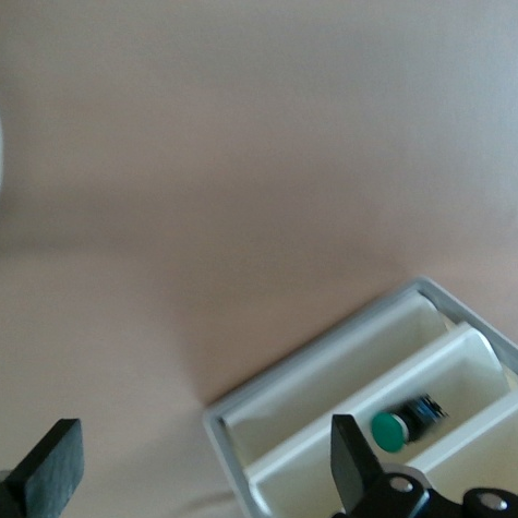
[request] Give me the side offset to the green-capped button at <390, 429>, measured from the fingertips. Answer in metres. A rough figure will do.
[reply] right by 0.16 m
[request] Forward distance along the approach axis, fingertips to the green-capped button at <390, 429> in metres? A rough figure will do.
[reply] 0.23 m
